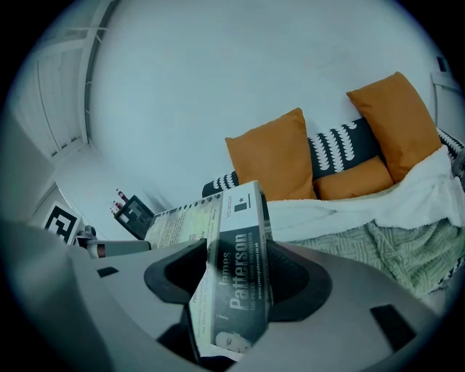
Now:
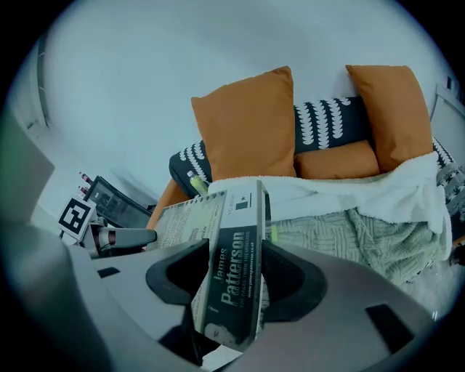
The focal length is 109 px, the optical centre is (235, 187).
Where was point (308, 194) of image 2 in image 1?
[328, 213]
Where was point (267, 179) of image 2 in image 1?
[290, 202]
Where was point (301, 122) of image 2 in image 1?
[316, 151]
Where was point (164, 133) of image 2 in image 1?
[200, 164]
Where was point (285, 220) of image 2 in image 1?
[309, 239]
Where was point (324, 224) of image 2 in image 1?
[345, 240]
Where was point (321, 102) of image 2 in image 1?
[331, 131]
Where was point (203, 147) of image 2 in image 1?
[234, 178]
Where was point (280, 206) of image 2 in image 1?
[303, 226]
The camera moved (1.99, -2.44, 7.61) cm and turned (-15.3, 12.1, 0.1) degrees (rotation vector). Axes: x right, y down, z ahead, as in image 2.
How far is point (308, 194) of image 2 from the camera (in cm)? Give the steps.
In image 1: (328, 213)
Lens distortion: too large to triangulate
Estimated depth ≈ 31.5 cm
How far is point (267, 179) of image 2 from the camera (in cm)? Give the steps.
In image 1: (290, 202)
Lens distortion: small
With the camera's turn undone = (290, 202) rotated by (15.3, -12.1, -0.1) degrees = (263, 173)
Disparity in y = 173 - 179 = -6 px, too small to triangulate
Estimated depth ≈ 30.5 cm
